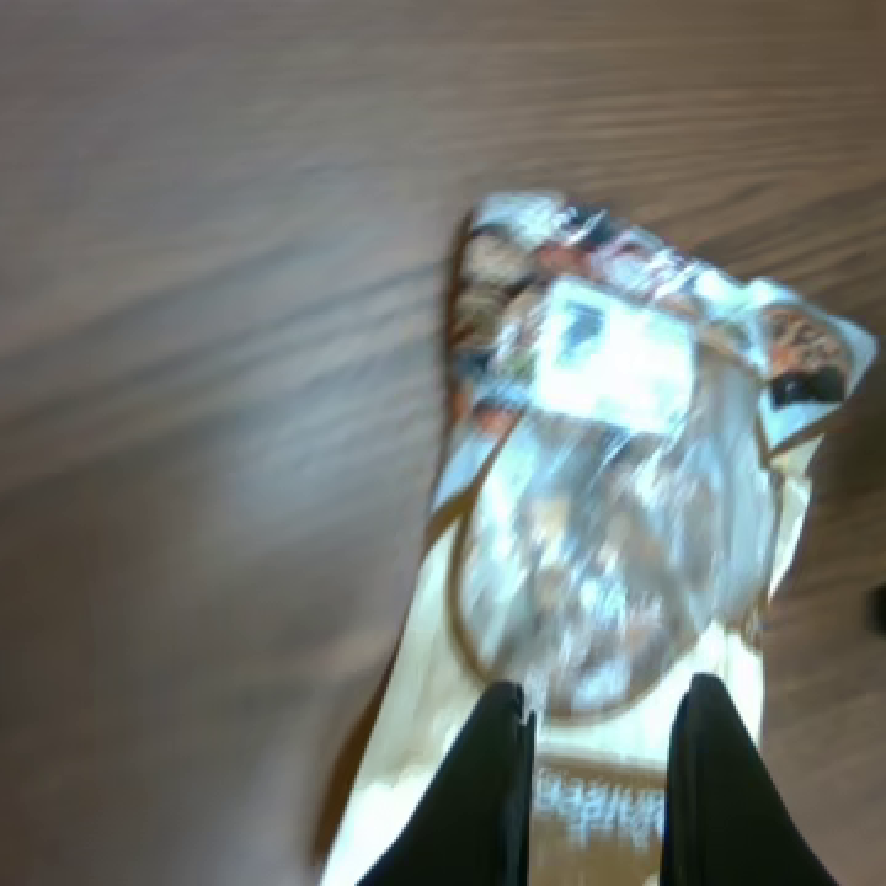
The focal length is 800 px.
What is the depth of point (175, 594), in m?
0.223
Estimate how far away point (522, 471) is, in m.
0.240
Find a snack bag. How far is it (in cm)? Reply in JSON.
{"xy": [646, 372], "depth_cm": 24.9}
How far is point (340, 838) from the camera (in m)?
0.235
